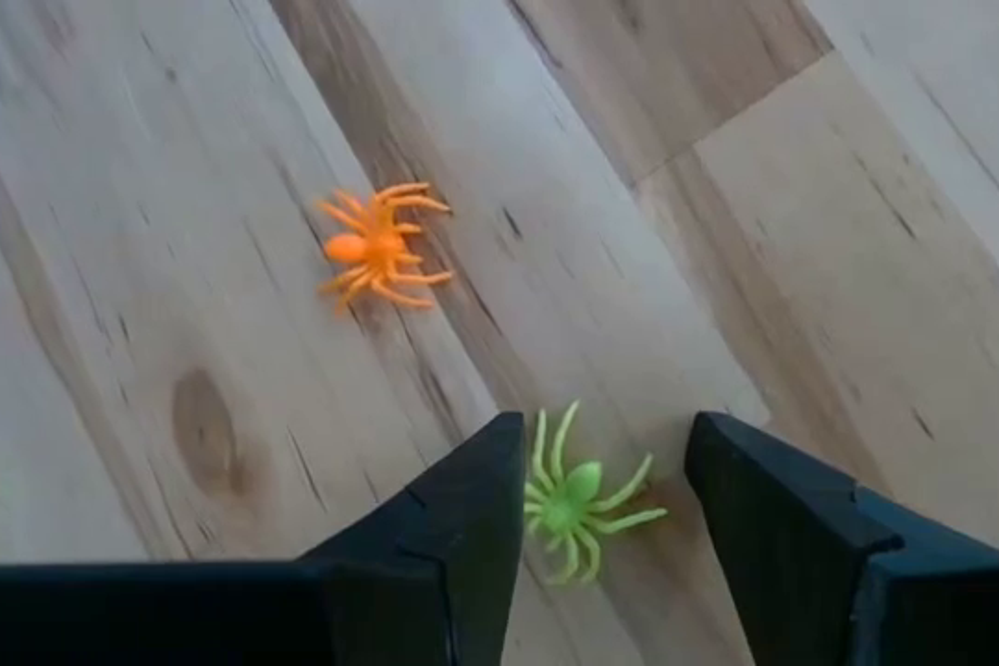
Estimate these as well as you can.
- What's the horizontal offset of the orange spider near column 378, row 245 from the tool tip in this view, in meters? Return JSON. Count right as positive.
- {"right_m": -0.042}
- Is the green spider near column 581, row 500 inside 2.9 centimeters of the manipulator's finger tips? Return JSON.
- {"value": true}
